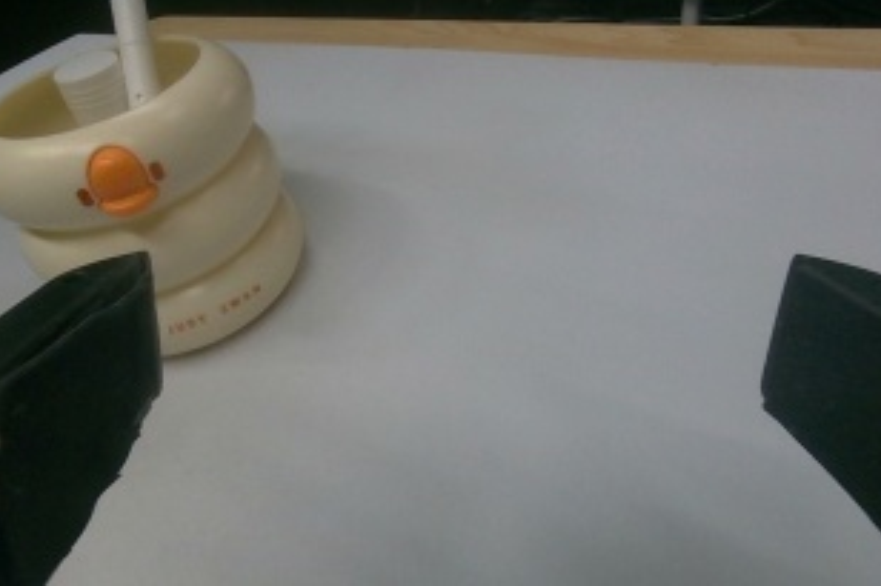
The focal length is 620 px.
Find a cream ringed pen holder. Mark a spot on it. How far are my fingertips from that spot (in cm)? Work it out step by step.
Where the fingertips would meet: at (446, 278), depth ≈ 11.2 cm
Cream ringed pen holder: at (155, 178), depth ≈ 19.5 cm
Ahead = object depth − fingertip depth = 19.5 − 11.2 = 8.3 cm
Right of the fingertips ≈ -8.4 cm
Down from the fingertips ≈ -2.7 cm
Total distance = √(ahead² + right² + down²) = √(8.3² + (-8.4)² + (-2.7)²) = 12.1 cm
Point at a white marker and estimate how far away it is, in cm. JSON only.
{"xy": [130, 15], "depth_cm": 22.4}
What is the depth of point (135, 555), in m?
0.19
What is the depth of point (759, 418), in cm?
18.2
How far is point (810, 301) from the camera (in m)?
0.07
